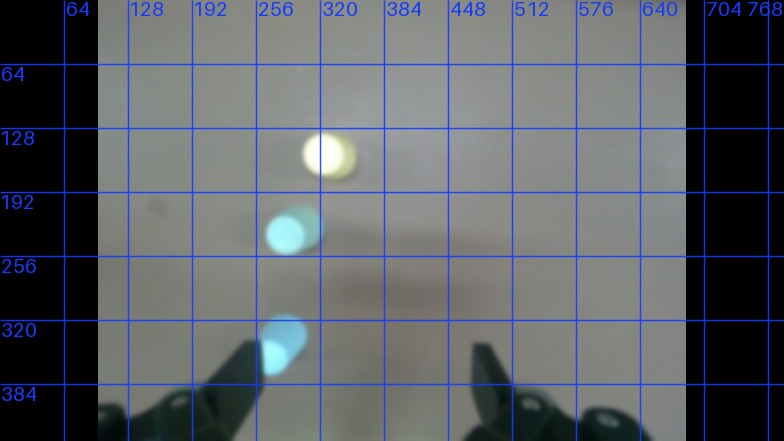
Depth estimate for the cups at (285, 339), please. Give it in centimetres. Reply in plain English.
That's 55.7 centimetres.
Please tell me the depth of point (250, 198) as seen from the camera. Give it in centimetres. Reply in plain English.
Estimated at 58.5 centimetres.
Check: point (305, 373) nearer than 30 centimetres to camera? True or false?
false
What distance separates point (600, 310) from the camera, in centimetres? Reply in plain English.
Roughly 61.1 centimetres from the viewpoint.
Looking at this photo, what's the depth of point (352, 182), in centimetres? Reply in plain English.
Roughly 58.1 centimetres from the viewpoint.
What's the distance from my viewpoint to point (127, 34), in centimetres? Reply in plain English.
Around 54.9 centimetres.
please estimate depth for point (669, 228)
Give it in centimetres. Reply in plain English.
Estimated at 59.0 centimetres.
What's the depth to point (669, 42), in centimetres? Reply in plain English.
Its depth is about 55.0 centimetres.
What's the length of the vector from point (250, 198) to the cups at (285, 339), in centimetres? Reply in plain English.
Close to 23.5 centimetres.
